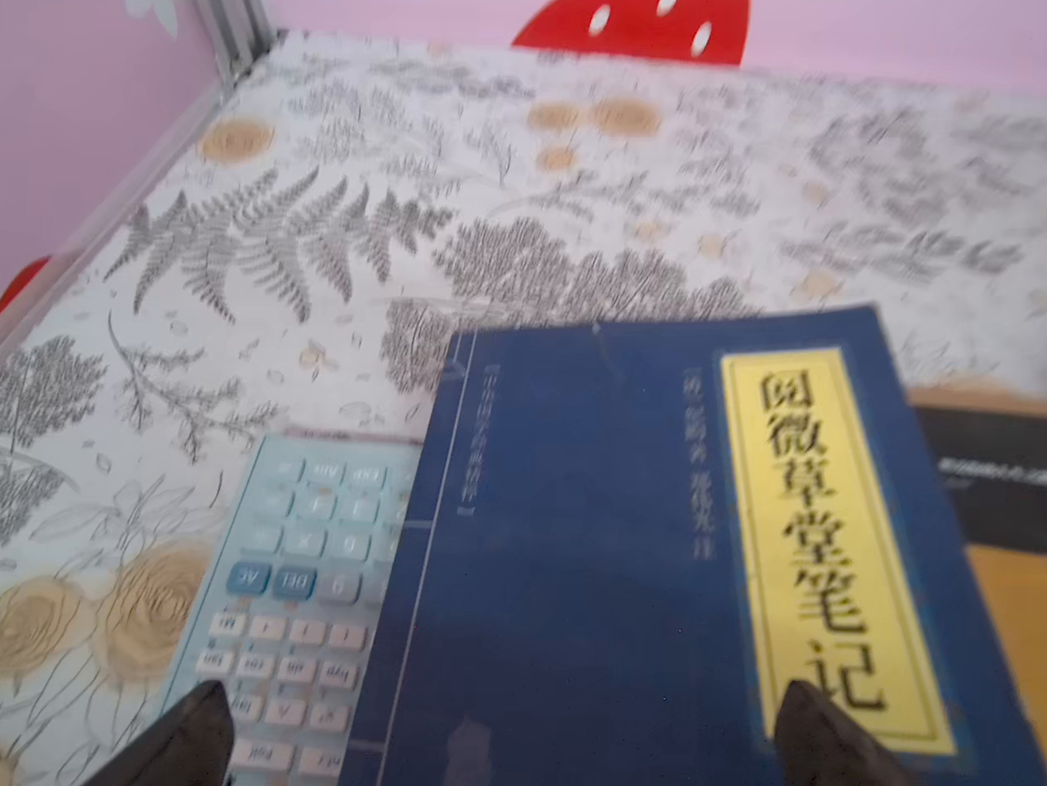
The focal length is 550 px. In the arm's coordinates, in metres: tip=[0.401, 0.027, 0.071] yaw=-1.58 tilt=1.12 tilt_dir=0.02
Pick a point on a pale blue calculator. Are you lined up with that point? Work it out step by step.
Pale blue calculator: pixel (284, 614)
Spot straight below the gripper: (508, 734)
Gap right in the picture: about -0.066 m
Gap up in the picture: about 0.034 m
Picture right, in the arm's axes = (cos(yaw), sin(yaw)) = (cos(-1.58), sin(-1.58)) = (-0.009, -1.000)
Picture up, in the arm's axes = (-sin(yaw), cos(yaw)) = (1.000, -0.009)
Move = gap right * picture right + gap up * picture up = -0.066 * (-0.009, -1.000) + 0.034 * (1.000, -0.009) = (0.035, 0.066) m
Target = tip + move = (0.401, 0.027) + (0.035, 0.066) = (0.436, 0.093) m
Distance to move = sqrt(0.035^2 + 0.066^2) = 0.075 m
Lined up (within 0.02 m)? 0.075 >= 0.02, so no
